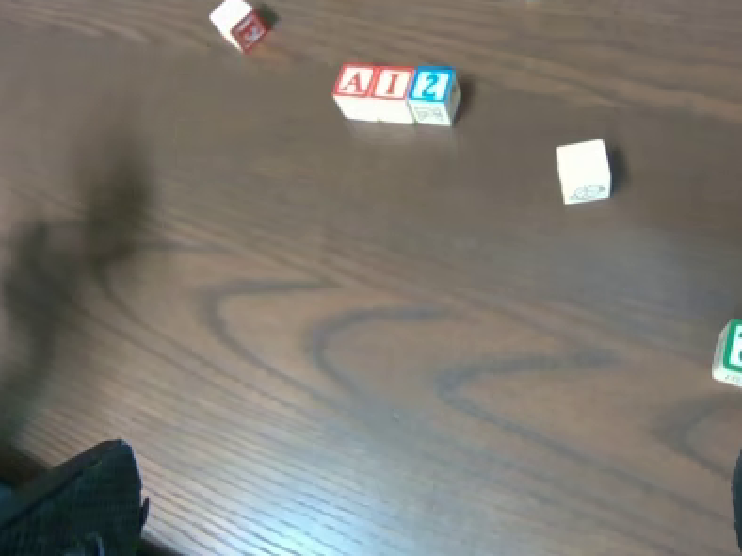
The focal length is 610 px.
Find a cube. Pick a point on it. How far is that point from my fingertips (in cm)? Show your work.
Where the fingertips would meet: pixel (426, 487), depth ≈ 9.5 cm
Cube: pixel (586, 179), depth ≈ 39.2 cm
Ahead = object depth - fingertip depth = 39.2 - 9.5 = 29.7 cm
Right of the fingertips ≈ 10.2 cm
Down from the fingertips ≈ -8.8 cm
Distance = √(ahead² + right² + down²) = √(29.7² + 10.2² + (-8.8)²) = 32.6 cm
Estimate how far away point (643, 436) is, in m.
0.356
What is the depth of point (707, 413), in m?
0.352
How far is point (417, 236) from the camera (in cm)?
43.8
